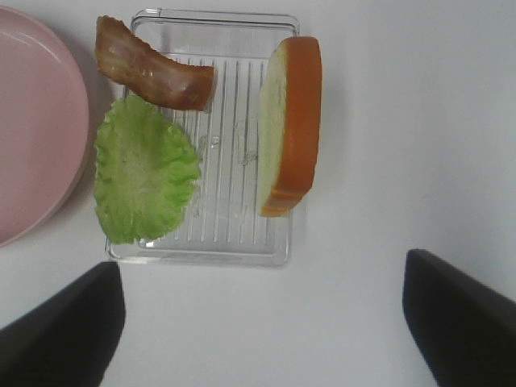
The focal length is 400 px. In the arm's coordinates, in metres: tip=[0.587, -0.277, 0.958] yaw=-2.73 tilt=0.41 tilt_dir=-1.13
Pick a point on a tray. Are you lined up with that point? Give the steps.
Tray: pixel (222, 231)
Going straight down, the gripper lands at: (255, 226)
Error right in the picture ≈ -0.028 m
Error up in the picture ≈ -0.004 m
Picture right, in the arm's axes = (cos(yaw), sin(yaw)) = (cos(-2.73), sin(-2.73)) = (-0.916, -0.400)
Picture up, in the arm's axes = (-sin(yaw), cos(yaw)) = (0.400, -0.916)
Move = error right × picture right + error up × picture up = -0.028 × (-0.916, -0.400) + (-0.004) × (0.400, -0.916) = (0.024, 0.015) m
New position = tip + move = (0.587, -0.277) + (0.024, 0.015) = (0.611, -0.262) m
Length of the move = √(0.024² + 0.015²) = 0.028 m
Lined up (within 0.02 m)? 0.028 ≥ 0.02, so no
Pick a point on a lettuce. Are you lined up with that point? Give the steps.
Lettuce: pixel (147, 173)
Going straight down, the gripper lands at: (255, 226)
Error right in the picture ≈ -0.088 m
Error up in the picture ≈ 0.044 m
Picture right, in the arm's axes = (cos(yaw), sin(yaw)) = (cos(-2.73), sin(-2.73)) = (-0.916, -0.400)
Picture up, in the arm's axes = (-sin(yaw), cos(yaw)) = (0.400, -0.916)
Move = error right × picture right + error up × picture up = -0.088 × (-0.916, -0.400) + 0.044 × (0.400, -0.916) = (0.098, -0.005) m
New position = tip + move = (0.587, -0.277) + (0.098, -0.005) = (0.685, -0.282) m
Length of the move = √(0.098² + (-0.005)²) = 0.098 m
Lined up (within 0.02 m)? 0.098 ≥ 0.02, so no
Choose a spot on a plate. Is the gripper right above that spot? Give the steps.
Plate: pixel (43, 98)
Going straight down, the gripper lands at: (255, 226)
Error right in the picture ≈ -0.183 m
Error up in the picture ≈ 0.109 m
Picture right, in the arm's axes = (cos(yaw), sin(yaw)) = (cos(-2.73), sin(-2.73)) = (-0.916, -0.400)
Picture up, in the arm's axes = (-sin(yaw), cos(yaw)) = (0.400, -0.916)
Move = error right × picture right + error up × picture up = -0.183 × (-0.916, -0.400) + 0.109 × (0.400, -0.916) = (0.211, -0.027) m
New position = tip + move = (0.587, -0.277) + (0.211, -0.027) = (0.798, -0.304) m
Length of the move = √(0.211² + (-0.027)²) = 0.213 m
Lined up (within 0.02 m)? 0.213 ≥ 0.02, so no
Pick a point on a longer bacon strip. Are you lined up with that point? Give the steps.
Longer bacon strip: pixel (165, 82)
Going straight down, the gripper lands at: (255, 226)
Error right in the picture ≈ -0.079 m
Error up in the picture ≈ 0.124 m
Picture right, in the arm's axes = (cos(yaw), sin(yaw)) = (cos(-2.73), sin(-2.73)) = (-0.916, -0.400)
Picture up, in the arm's axes = (-sin(yaw), cos(yaw)) = (0.400, -0.916)
Move = error right × picture right + error up × picture up = -0.079 × (-0.916, -0.400) + 0.124 × (0.400, -0.916) = (0.122, -0.082) m
New position = tip + move = (0.587, -0.277) + (0.122, -0.082) = (0.709, -0.359) m
Length of the move = √(0.122² + (-0.082)²) = 0.147 m
Lined up (within 0.02 m)? 0.147 ≥ 0.02, so no
